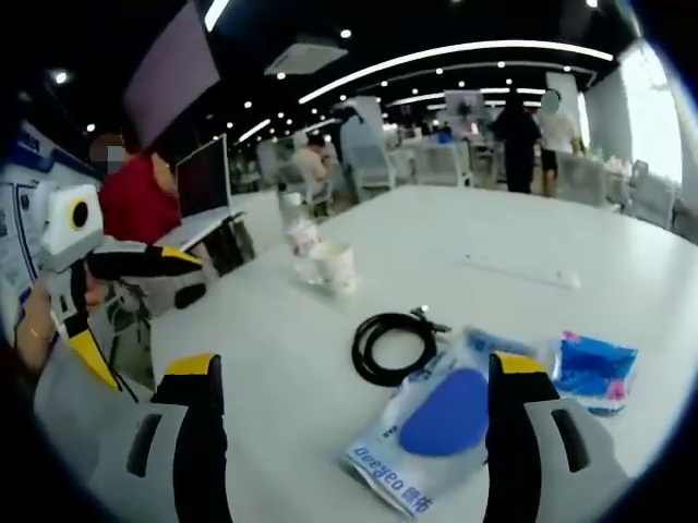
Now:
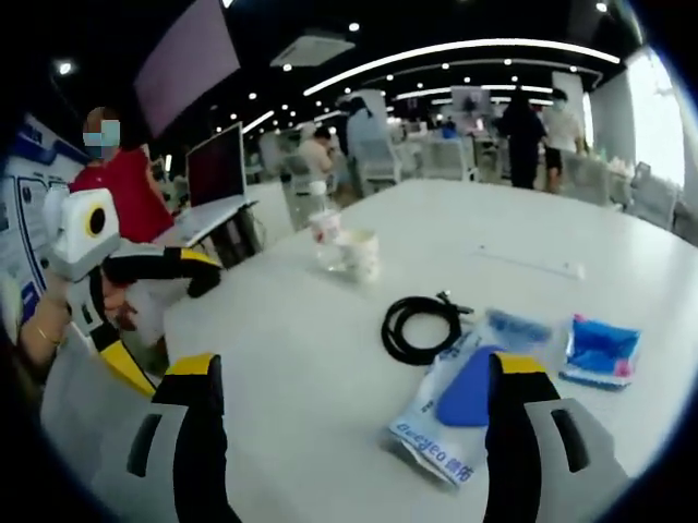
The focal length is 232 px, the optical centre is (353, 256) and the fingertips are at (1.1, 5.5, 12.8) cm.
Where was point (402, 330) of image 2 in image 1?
[372, 348]
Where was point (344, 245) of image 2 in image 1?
[318, 259]
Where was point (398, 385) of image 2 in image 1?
[363, 406]
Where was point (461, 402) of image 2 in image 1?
[428, 428]
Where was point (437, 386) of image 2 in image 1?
[403, 410]
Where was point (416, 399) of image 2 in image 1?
[379, 423]
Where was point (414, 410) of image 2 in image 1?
[376, 434]
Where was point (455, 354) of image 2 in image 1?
[426, 376]
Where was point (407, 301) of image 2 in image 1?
[380, 317]
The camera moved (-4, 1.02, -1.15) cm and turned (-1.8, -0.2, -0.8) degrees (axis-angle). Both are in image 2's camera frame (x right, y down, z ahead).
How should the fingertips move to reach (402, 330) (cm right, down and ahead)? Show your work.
Match in image 1: (372, 348)
Lens distortion: small
Corrected for the turn = (372, 348) rotated by (1.8, 0.2, 0.8) degrees = (371, 340)
Disparity in x = 371 − 402 = -31 px
Pixels from centre = 371 − 353 = 18 px
Depth = (focal length × move right − pixels from centre × move ahead) ÷ disparity = (232 × (-4) − 18 × (-1.15)) ÷ (-31) = (-928 − (-20.7)) ÷ (-31) = -907.3 ÷ (-31) = 29.3 cm
Right of the camera ≈ 6.5 cm
Down from the camera ≈ 9.7 cm
Offset = (right, down, depth) − fingertips = (6.5, 9.7, 29.3) − (1.1, 5.5, 12.8) = (5.4, 4.2, 16.5) cm
Between the fingers? no
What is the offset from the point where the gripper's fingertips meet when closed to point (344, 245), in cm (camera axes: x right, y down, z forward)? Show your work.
Match in image 1: (318, 259)
Lens distortion: small
Corrected for the turn = (318, 259) rotated by (1.8, 0.2, 0.8) degrees = (319, 251)
Disparity in x = 319 − 344 = -25 px
Pixels from centre = 319 − 353 = -34 px
Depth = (focal length × move right − pixels from centre × move ahead) ÷ disparity = (232 × (-4) − (-34) × (-1.15)) ÷ (-25) = (-928 − 39.1) ÷ (-25) = -967.1 ÷ (-25) = 38.7 cm
Right of the camera = (x − centre x) × depth ÷ focal length = (344 − 353) × 38.7 ÷ 232 = -1.5 cm
Down from the camera = (y − centre y) × depth ÷ focal length = (245 − 256) × 38.7 ÷ 232 = -1.8 cm
Offset = (right, down, depth) − fingertips = (-1.5, -1.8, 38.7) − (1.1, 5.5, 12.8) = (-2.6, -7.3, 25.9) cm
Between the fingers? no
